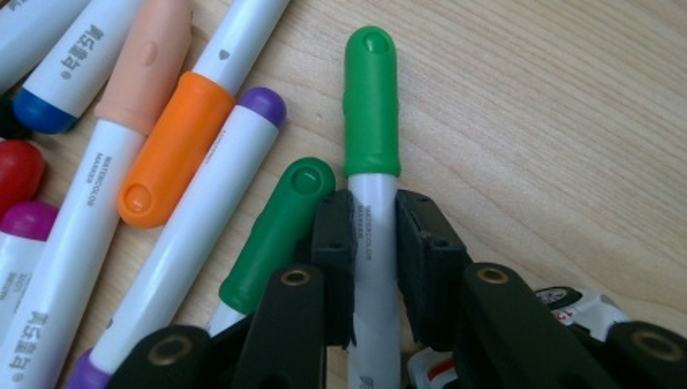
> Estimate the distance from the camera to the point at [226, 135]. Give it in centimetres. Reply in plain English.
Its depth is about 10.1 centimeters.
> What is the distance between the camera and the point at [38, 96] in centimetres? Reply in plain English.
It's roughly 10.1 centimeters from the lens.
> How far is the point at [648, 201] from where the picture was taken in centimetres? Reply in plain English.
11.3 centimeters from the camera.
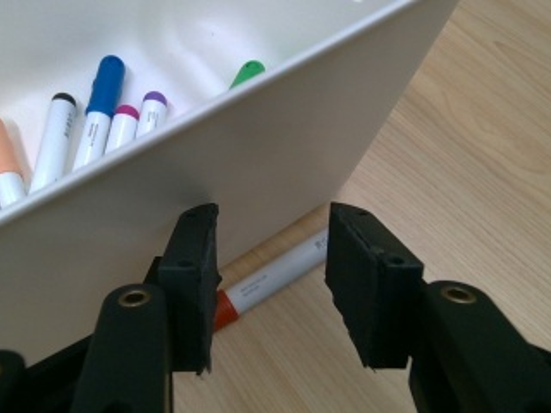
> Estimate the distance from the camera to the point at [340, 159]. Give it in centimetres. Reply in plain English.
Its depth is about 17.5 centimeters.
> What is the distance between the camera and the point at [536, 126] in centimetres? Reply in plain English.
It's roughly 24.8 centimeters from the lens.
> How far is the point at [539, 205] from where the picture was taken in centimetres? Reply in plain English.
22.8 centimeters from the camera.
